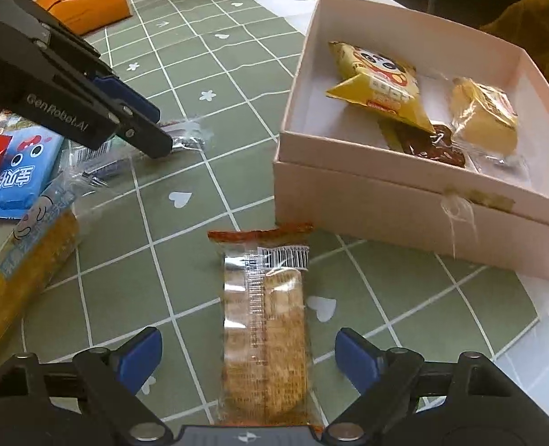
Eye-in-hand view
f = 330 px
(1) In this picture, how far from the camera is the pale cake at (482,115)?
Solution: 20.5 centimetres.
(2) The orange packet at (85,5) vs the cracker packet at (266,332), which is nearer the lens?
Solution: The cracker packet.
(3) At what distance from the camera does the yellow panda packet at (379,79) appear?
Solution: 22.1 centimetres.
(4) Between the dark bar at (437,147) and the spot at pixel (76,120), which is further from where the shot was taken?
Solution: The dark bar at (437,147).
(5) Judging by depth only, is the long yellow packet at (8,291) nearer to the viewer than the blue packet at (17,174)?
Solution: Yes.
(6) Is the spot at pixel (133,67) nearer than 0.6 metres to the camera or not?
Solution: Yes.
